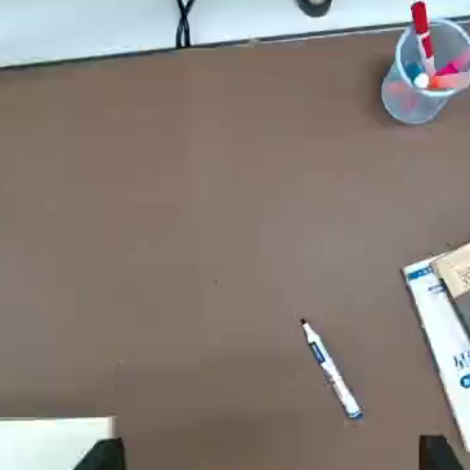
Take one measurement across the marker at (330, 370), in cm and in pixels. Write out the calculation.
Real span ≈ 13.7 cm
Edge pixels: (302, 319), (357, 418)
Apparent span = √((357 - 302)² + (418 - 319)²) = 113 px
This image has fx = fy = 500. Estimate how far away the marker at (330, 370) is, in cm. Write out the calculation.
Distance = focal length × real span / apparent span = 500 × 13.7 / 113 = 60.6 cm
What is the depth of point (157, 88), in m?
0.64
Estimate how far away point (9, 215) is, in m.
0.62
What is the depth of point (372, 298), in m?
0.62
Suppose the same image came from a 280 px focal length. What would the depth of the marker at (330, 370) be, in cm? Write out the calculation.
Distance = focal length × real span / apparent span = 280 × 13.7 / 113 = 33.9 cm
